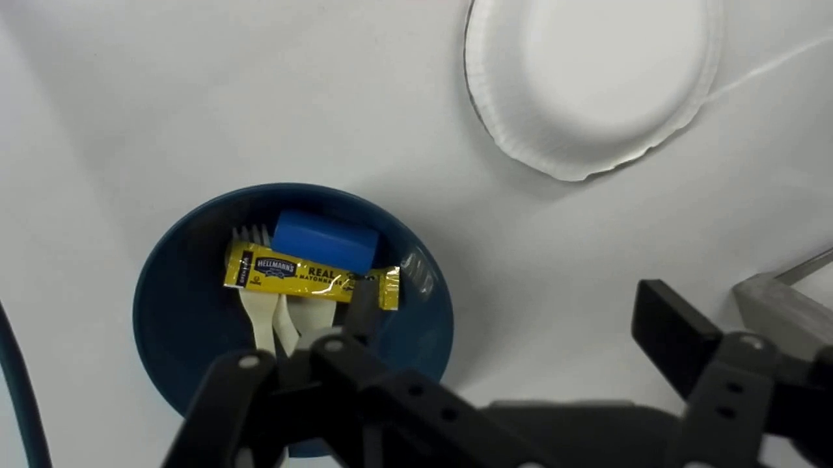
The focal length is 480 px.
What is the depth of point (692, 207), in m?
0.33
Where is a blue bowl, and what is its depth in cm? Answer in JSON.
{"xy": [192, 325], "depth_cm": 29.2}
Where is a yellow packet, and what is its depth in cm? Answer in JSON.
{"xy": [264, 270], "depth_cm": 29.6}
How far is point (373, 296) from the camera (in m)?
0.14
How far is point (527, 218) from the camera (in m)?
0.32
